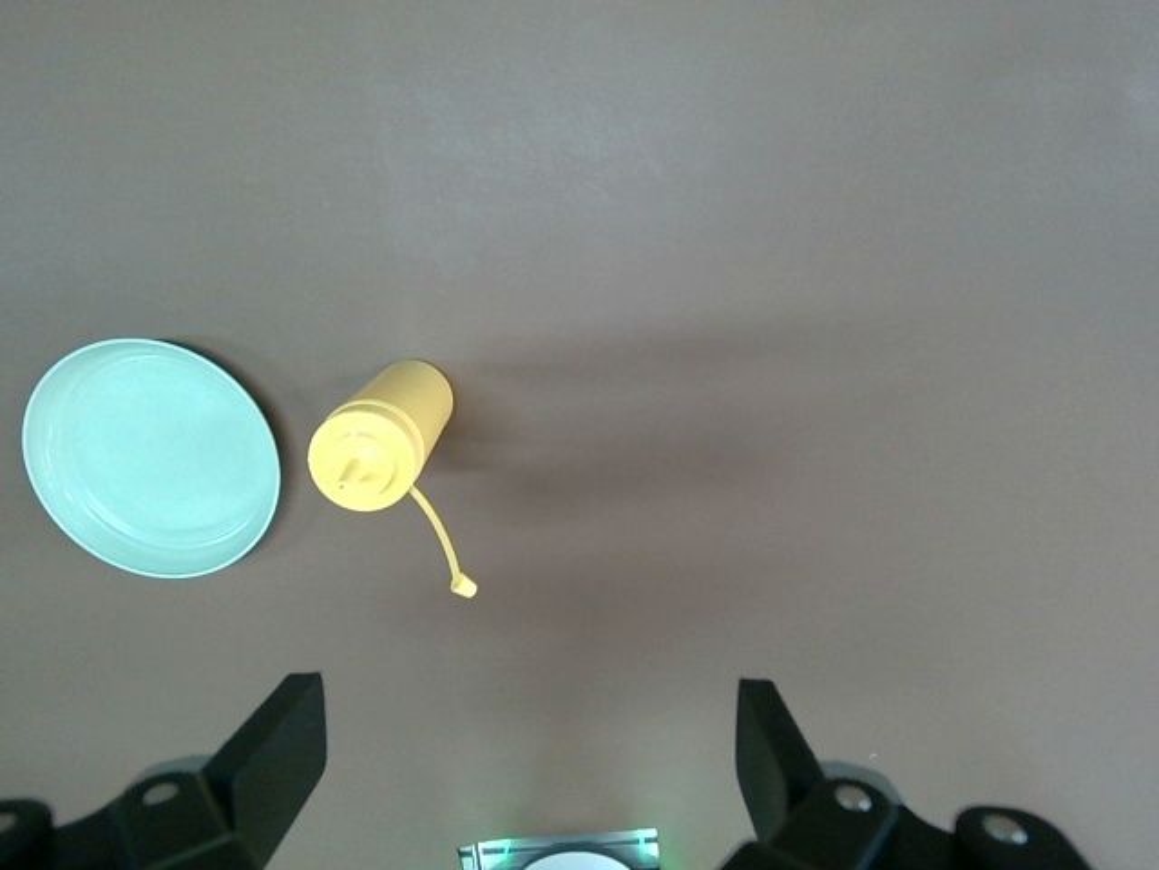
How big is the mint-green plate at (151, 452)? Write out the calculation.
Real span ≈ 19.9 cm
Edges: (57, 363), (245, 551)
Span in pixels = √((245 − 57)² + (551 − 363)²) = 266 px
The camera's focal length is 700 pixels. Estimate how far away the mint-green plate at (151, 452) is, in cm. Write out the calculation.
Depth = focal length × real span ÷ span in pixels = 700 × 19.9 ÷ 266 = 52.4 cm
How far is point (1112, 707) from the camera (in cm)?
65.4
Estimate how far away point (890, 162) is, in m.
0.513
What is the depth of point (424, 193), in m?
0.516
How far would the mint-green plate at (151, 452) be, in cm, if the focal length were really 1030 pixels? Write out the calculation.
Depth = focal length × real span ÷ span in pixels = 1030 × 19.9 ÷ 266 = 77.1 cm
